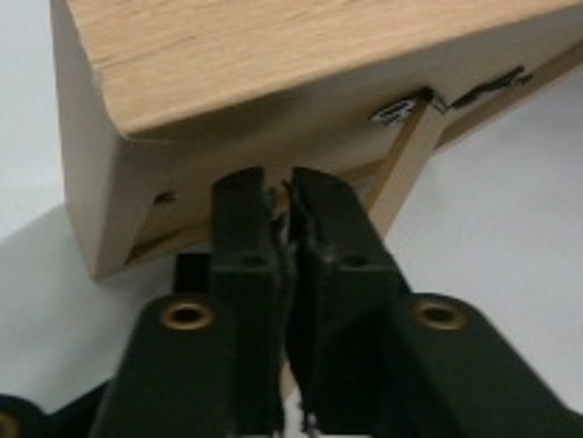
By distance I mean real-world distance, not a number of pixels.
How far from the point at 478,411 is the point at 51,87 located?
193mm

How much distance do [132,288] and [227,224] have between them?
0.316 feet

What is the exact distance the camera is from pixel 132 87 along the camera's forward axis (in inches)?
2.63

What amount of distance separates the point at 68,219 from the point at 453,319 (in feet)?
0.452

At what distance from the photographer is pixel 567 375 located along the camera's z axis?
17.8cm

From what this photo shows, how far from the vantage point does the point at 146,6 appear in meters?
0.070

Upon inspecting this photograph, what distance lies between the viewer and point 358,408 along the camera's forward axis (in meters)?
0.081

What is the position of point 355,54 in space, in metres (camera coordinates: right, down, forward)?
(0.008, -0.020, 0.075)

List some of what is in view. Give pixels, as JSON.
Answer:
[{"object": "thin wooden stand", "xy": [408, 152]}]

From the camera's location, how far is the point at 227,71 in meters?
0.071

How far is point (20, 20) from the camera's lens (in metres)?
0.226

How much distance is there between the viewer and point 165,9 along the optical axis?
7.1cm

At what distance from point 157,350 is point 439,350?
3.0cm

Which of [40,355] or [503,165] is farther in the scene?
[503,165]

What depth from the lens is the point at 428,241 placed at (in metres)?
0.196

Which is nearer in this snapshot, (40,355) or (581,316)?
(40,355)

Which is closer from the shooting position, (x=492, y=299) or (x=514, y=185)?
(x=492, y=299)

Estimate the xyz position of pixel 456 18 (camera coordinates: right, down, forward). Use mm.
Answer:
(20, -25, 79)
